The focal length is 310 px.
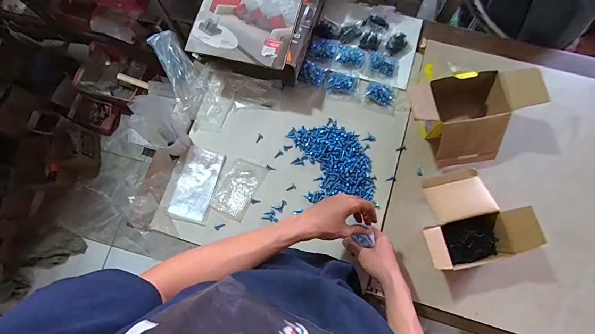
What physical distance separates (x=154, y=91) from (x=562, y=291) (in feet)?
5.026

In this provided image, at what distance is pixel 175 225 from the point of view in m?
0.669

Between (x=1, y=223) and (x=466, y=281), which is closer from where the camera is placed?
(x=466, y=281)

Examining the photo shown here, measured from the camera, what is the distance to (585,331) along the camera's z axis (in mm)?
602

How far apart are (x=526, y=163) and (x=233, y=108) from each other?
2.164 feet

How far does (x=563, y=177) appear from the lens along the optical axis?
66.2 centimetres

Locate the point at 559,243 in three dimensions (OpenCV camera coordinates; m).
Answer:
(0.534, 0.155, 0.629)

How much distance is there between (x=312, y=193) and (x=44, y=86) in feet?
4.910

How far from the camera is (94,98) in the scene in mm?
1519

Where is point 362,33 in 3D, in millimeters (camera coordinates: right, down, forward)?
(154, -319, 736)

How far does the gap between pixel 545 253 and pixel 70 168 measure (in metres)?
1.765

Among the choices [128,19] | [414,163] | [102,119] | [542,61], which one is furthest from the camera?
[102,119]

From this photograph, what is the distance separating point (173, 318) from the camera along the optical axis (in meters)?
0.234

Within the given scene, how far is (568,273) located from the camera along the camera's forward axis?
62.1 cm

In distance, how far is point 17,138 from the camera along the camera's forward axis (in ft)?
4.716

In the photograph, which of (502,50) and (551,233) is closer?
(551,233)

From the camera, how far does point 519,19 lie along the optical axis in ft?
2.703

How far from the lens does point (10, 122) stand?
1384 millimetres

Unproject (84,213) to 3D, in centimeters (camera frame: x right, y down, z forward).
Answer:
(-99.5, 21.5, 144.5)

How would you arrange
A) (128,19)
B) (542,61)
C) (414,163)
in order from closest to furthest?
(414,163), (542,61), (128,19)

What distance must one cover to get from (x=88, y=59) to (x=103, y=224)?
2.586 ft

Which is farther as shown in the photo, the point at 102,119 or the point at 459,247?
the point at 102,119

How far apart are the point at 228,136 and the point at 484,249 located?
58.2 cm
